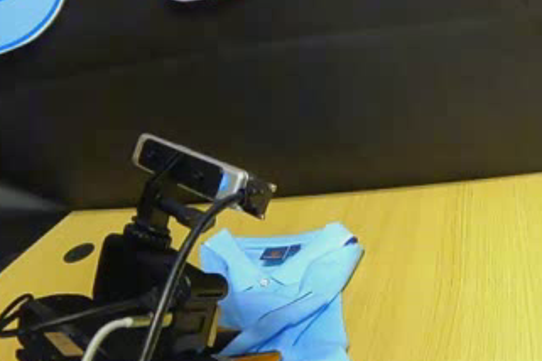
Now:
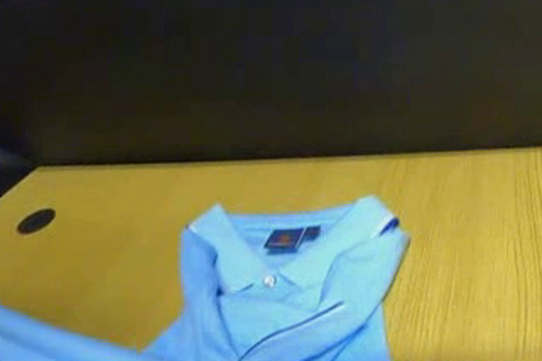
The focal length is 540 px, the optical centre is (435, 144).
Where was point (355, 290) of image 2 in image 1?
[322, 284]
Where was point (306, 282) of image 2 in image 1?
[290, 281]
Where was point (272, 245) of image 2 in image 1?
[266, 258]
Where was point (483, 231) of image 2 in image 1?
[415, 243]
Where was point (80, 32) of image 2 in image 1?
[112, 107]
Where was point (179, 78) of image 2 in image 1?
[192, 141]
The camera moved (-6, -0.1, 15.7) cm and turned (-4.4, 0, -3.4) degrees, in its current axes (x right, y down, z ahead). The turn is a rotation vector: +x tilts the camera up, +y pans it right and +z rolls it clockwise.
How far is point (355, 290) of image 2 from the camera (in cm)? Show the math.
Same point in image 1: (322, 284)
Lens distortion: too large to triangulate
Estimated depth: about 33.2 cm
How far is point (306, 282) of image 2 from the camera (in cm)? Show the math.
Same point in image 1: (290, 281)
Lens distortion: too large to triangulate
Estimated depth: about 35.7 cm
